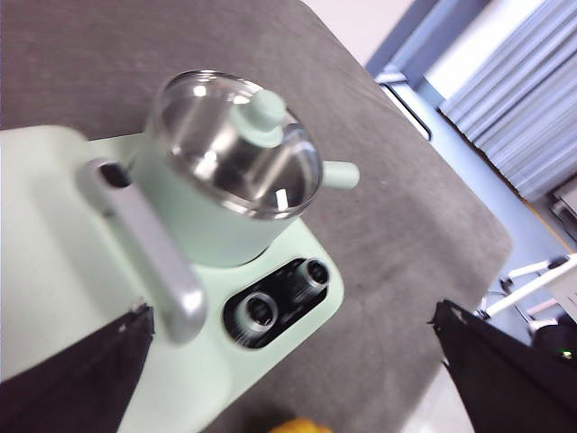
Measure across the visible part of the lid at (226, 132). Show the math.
Physical size ~ 15.8 cm
Opposite edges: (177, 76), (297, 215)
Apparent size = sqrt((297 - 177)**2 + (215 - 76)**2) = 184 px
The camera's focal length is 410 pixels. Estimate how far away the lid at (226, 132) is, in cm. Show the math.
Depth = focal length * physical size / apparent size = 410 * 15.8 / 184 = 35.2 cm
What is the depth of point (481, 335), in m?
0.096
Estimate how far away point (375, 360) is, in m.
0.480
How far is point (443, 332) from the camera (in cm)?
11.5
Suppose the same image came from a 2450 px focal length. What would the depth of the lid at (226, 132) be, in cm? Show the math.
Depth = focal length * physical size / apparent size = 2450 * 15.8 / 184 = 210.4 cm
